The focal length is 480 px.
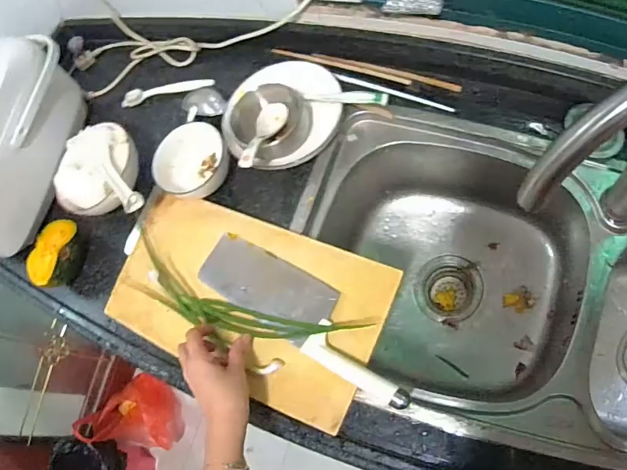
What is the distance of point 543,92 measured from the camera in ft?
1.859

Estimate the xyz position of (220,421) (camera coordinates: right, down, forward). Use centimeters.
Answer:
(-9.6, 19.0, 45.4)

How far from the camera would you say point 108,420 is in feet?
4.126

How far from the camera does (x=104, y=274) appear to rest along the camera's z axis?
0.665 m

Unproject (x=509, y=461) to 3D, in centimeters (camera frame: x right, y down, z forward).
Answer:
(21.7, 25.7, 46.0)

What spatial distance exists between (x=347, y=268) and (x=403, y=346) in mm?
216

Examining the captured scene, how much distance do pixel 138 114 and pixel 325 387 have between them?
547 mm

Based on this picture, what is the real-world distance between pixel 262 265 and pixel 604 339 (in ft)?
1.722

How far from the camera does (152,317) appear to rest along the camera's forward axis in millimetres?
612

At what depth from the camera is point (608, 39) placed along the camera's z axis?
472 millimetres

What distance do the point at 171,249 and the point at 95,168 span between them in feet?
0.533

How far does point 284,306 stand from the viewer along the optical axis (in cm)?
56.8

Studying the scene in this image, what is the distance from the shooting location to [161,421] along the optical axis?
120.5cm

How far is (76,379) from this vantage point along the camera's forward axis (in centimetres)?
119.6

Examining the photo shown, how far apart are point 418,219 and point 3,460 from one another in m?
1.462

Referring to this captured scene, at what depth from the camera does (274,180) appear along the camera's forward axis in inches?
25.68

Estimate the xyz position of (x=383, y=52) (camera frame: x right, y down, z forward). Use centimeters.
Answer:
(9.8, -25.7, 63.3)
